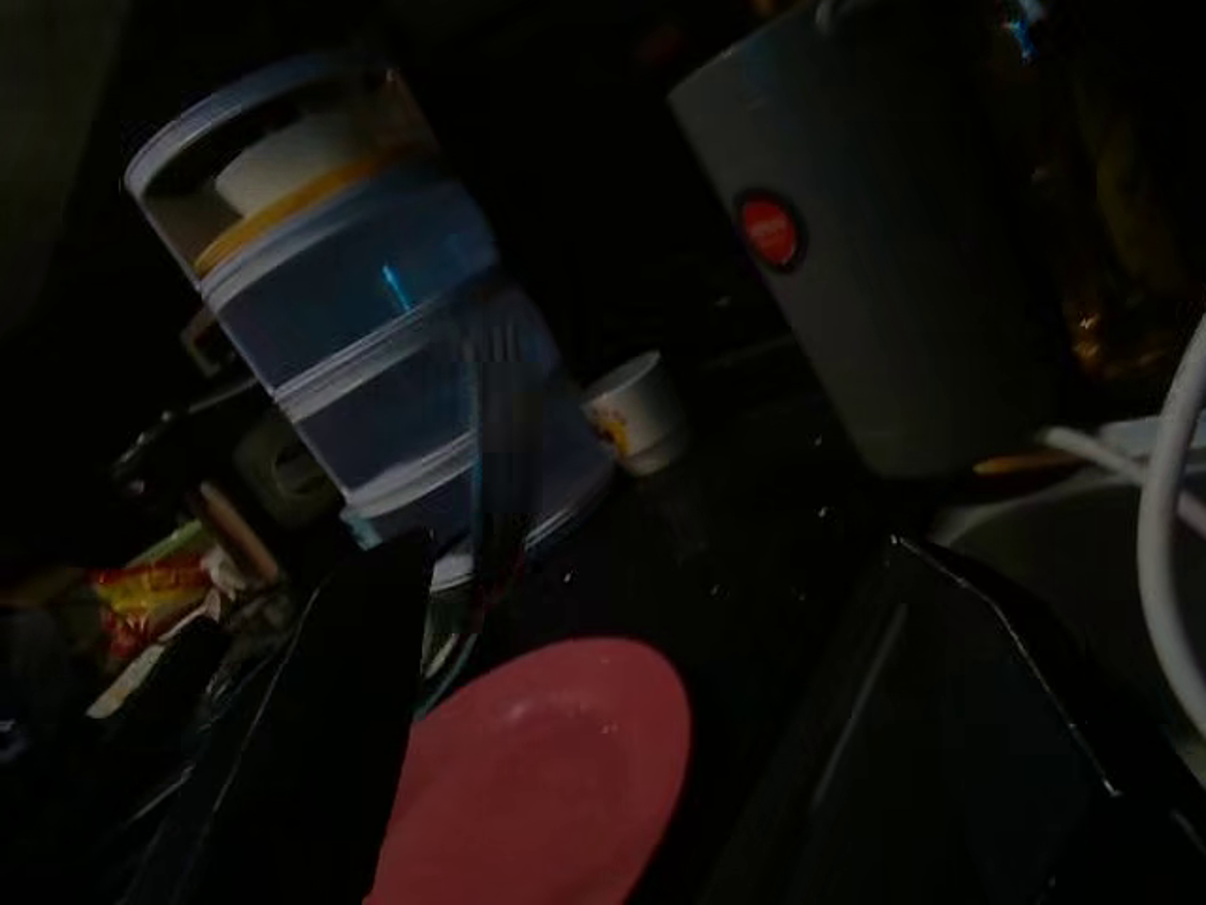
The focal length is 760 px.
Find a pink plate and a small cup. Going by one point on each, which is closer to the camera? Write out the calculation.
Pink plate: at (541, 777), depth ~ 36.1 cm
Small cup: at (634, 410), depth ~ 61.9 cm
Depths: 36.1 < 61.9
Answer: pink plate
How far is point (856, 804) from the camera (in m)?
0.301
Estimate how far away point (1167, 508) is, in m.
0.262
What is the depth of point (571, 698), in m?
0.398
